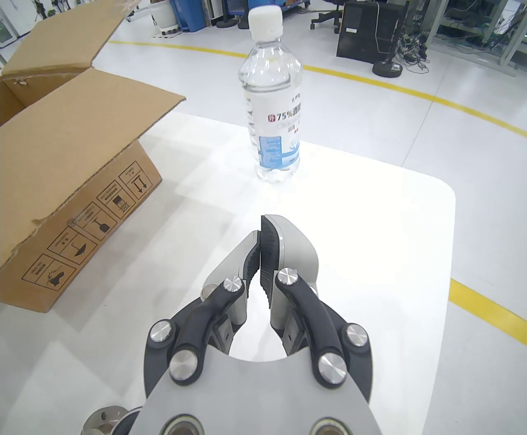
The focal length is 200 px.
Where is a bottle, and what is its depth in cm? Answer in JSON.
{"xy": [269, 76], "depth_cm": 19.2}
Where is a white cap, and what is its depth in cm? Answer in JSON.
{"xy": [266, 26], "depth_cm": 16.4}
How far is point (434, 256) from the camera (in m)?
0.219
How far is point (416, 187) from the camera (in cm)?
27.1
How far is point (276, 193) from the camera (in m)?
0.282
